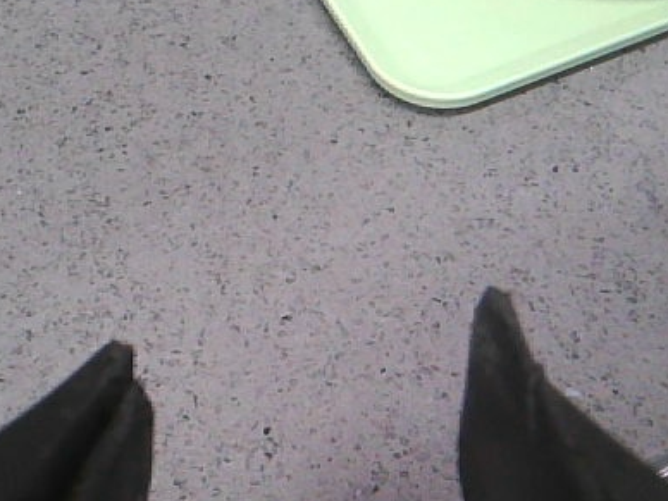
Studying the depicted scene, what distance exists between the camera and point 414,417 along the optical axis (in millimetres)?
284

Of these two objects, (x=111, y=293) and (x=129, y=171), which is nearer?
(x=111, y=293)

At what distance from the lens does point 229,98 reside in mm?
353

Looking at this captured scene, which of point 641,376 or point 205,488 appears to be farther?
point 641,376

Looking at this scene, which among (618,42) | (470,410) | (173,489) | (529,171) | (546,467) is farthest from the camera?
(618,42)

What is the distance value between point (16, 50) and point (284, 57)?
11.7 centimetres

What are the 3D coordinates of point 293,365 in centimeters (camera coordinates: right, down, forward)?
(-1.4, 4.0, 29.3)

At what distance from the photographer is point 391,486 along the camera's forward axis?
27.3 centimetres

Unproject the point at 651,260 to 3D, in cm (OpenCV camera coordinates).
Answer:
(11.8, 0.4, 31.6)

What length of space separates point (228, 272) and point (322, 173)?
0.057m

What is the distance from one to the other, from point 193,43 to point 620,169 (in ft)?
0.616

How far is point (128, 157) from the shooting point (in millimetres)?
336

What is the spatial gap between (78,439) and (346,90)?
0.281m

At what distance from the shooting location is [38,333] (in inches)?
11.69

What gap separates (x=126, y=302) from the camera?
11.96 inches

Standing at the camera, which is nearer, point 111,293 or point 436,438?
point 436,438

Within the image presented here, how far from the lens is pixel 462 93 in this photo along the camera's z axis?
0.345 meters

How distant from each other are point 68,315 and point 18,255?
0.033 m

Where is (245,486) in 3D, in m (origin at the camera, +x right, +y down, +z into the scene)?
(-0.028, 0.075, 0.272)

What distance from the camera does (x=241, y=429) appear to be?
28.1 cm

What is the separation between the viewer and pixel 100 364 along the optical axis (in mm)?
106

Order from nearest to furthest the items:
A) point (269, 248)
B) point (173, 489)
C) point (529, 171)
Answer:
1. point (173, 489)
2. point (269, 248)
3. point (529, 171)

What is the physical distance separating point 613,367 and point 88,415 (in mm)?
236
